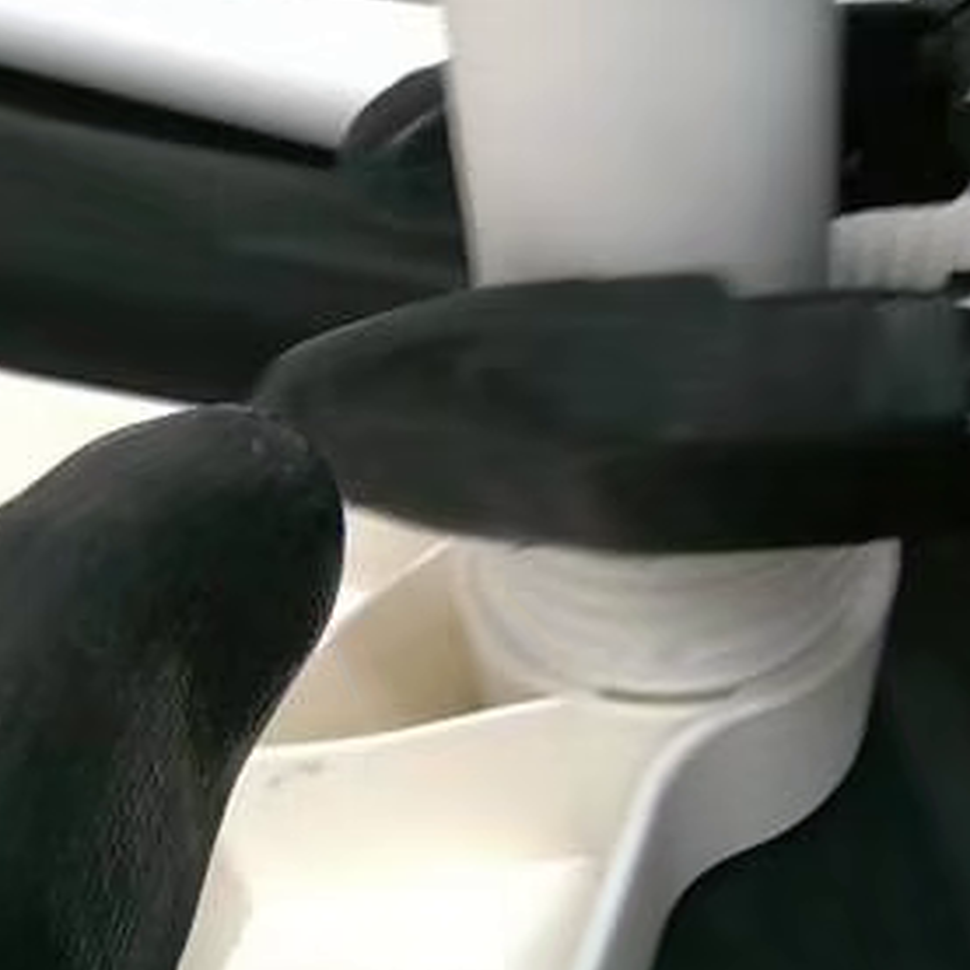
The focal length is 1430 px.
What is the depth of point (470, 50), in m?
0.127
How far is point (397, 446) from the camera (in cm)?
12.3
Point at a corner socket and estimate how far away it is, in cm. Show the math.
Location: (653, 646)
Endpoints: (463, 618), (880, 622)
Size in pixels = √((880 − 463)² + (622 − 618)²) = 417 px
Real size ≈ 4.8 cm
Distance from the camera = focal length × real size ÷ size in pixels = 1430 × 4.8 ÷ 417 = 16.5 cm
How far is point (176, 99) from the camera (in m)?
0.274
